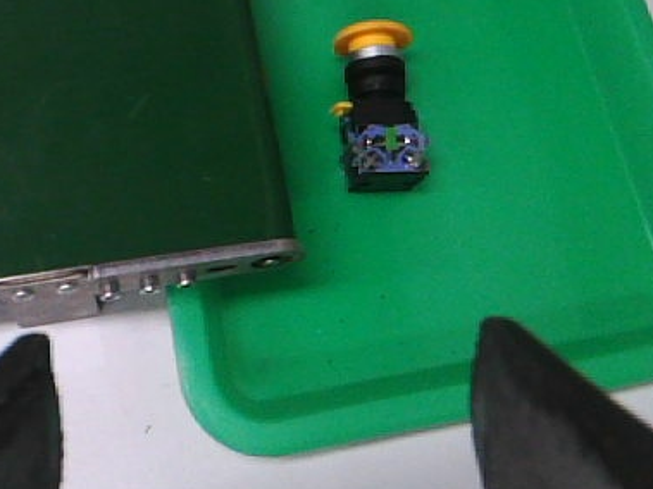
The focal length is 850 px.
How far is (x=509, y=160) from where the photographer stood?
0.426 m

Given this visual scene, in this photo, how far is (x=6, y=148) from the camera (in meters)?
0.310

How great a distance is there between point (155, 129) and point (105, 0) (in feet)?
0.201

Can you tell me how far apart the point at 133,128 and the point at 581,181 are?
228 mm

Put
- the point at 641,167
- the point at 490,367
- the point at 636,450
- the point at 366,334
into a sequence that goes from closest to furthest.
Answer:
the point at 636,450
the point at 490,367
the point at 366,334
the point at 641,167

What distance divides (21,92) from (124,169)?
0.051m

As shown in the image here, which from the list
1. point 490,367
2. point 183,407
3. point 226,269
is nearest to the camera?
point 490,367

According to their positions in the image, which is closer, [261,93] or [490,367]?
[490,367]

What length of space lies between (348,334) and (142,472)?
10.5 cm

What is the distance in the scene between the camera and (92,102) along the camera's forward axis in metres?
0.322

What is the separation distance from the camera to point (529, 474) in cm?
9.8

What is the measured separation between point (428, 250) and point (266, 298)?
81mm

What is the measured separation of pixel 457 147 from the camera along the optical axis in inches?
16.67

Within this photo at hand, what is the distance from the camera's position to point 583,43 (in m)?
0.455

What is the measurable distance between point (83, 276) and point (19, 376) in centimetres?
21.4

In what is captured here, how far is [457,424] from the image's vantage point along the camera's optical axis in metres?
0.381

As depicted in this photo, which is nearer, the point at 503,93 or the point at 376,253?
the point at 376,253

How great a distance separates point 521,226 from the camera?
0.416 meters

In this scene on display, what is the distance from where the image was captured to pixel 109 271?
0.303 meters

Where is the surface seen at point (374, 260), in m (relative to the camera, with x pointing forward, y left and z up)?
(0.397, -0.022, -0.007)

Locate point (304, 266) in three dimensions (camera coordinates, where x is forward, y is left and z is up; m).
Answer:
(0.389, 0.010, -0.010)

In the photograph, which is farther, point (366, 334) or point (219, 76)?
point (366, 334)

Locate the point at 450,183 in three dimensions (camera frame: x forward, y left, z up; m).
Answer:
(0.416, -0.060, 0.030)
